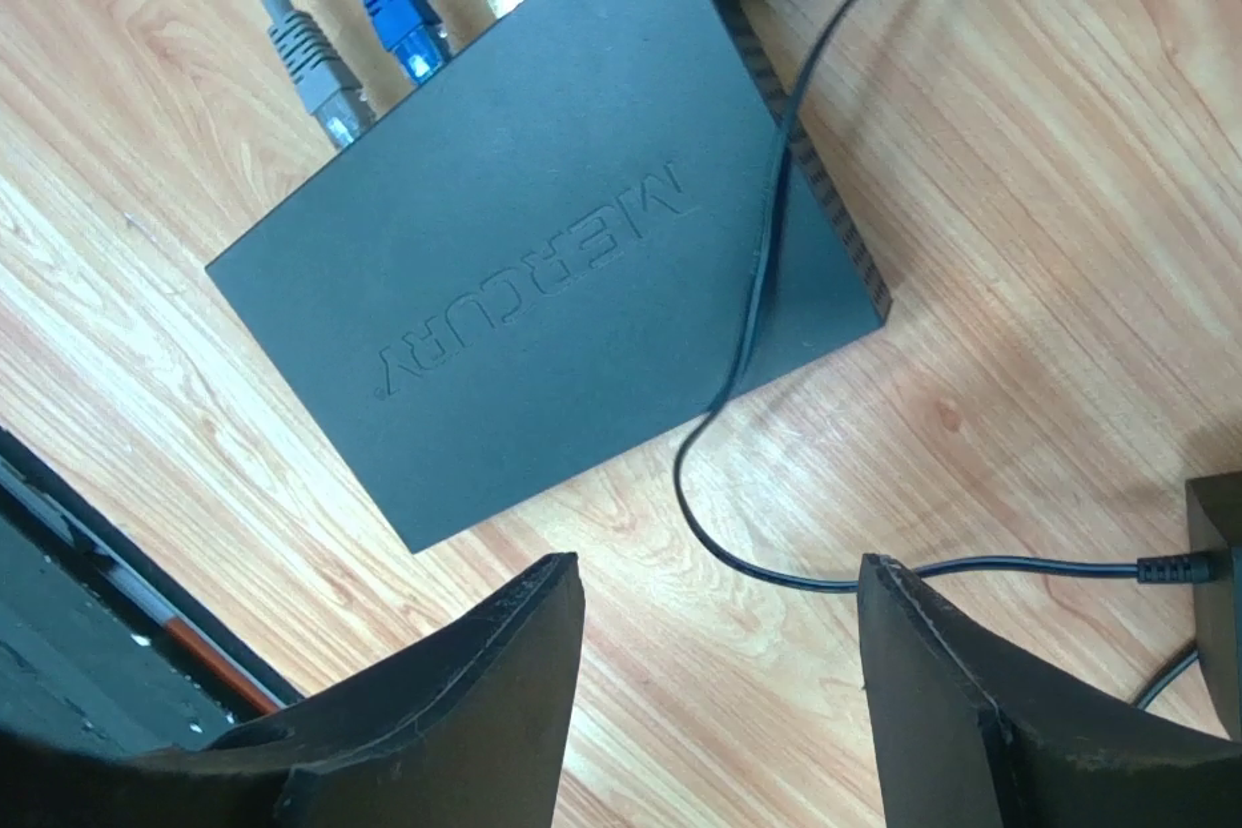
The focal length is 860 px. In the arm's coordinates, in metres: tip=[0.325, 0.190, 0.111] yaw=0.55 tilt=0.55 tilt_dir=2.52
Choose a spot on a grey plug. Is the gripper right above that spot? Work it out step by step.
Grey plug: pixel (309, 45)
Spot straight below the gripper: (802, 410)
Gap right in the picture ≈ -0.118 m
Gap up in the picture ≈ 0.093 m
Picture right, in the arm's axes = (cos(yaw), sin(yaw)) = (cos(0.55), sin(0.55)) = (0.853, 0.523)
Picture up, in the arm's axes = (-sin(yaw), cos(yaw)) = (-0.523, 0.853)
Move = gap right × picture right + gap up × picture up = -0.118 × (0.853, 0.523) + 0.093 × (-0.523, 0.853) = (-0.149, 0.018) m
Target = tip + move = (0.325, 0.190) + (-0.149, 0.018) = (0.176, 0.208) m
Length of the move = √((-0.149)² + 0.018²) = 0.150 m
Lined up (within 0.02 m)? 0.150 ≥ 0.02, so no
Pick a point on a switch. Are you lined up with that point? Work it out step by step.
Switch: pixel (539, 260)
Spot straight below the gripper: (802, 410)
Gap right in the picture ≈ -0.061 m
Gap up in the picture ≈ 0.043 m
Picture right, in the arm's axes = (cos(yaw), sin(yaw)) = (cos(0.55), sin(0.55)) = (0.853, 0.523)
Picture up, in the arm's axes = (-sin(yaw), cos(yaw)) = (-0.523, 0.853)
Move = gap right × picture right + gap up × picture up = -0.061 × (0.853, 0.523) + 0.043 × (-0.523, 0.853) = (-0.075, 0.005) m
Target = tip + move = (0.325, 0.190) + (-0.075, 0.005) = (0.250, 0.195) m
Length of the move = √((-0.075)² + 0.005²) = 0.075 m
Lined up (within 0.02 m)? 0.075 ≥ 0.02, so no
